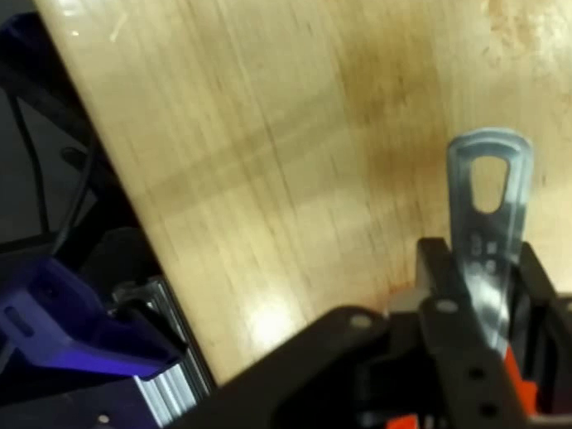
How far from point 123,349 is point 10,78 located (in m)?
0.161

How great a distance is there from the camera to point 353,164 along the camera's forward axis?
0.186m

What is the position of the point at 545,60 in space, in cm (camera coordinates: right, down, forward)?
(7.3, -4.4, 16.5)

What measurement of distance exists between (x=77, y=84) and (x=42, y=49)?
0.624 feet

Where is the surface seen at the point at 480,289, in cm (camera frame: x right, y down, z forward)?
(5.0, 1.9, 15.1)

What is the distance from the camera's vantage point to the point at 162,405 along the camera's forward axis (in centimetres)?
32.3

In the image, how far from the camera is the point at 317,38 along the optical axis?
0.170 metres

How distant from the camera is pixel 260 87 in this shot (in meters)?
0.178

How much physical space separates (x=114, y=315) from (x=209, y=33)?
158 millimetres

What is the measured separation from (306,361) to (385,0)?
10.4 centimetres

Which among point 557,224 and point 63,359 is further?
point 63,359

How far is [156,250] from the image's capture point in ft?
0.680

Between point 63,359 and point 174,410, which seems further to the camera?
point 174,410

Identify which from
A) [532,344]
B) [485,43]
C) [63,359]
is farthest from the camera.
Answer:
[63,359]

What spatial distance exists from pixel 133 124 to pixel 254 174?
3.8 cm

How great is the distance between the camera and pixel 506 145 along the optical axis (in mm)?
144

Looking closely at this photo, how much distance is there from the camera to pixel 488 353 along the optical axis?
0.100m

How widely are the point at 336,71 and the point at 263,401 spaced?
10.5 cm

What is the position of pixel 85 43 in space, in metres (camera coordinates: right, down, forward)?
(-0.055, -0.047, 0.179)

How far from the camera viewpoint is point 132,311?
28.9 cm

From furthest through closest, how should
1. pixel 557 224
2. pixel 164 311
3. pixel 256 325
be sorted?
1. pixel 164 311
2. pixel 256 325
3. pixel 557 224

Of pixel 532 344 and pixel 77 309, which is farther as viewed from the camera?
pixel 77 309

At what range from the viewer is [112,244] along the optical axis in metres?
0.328
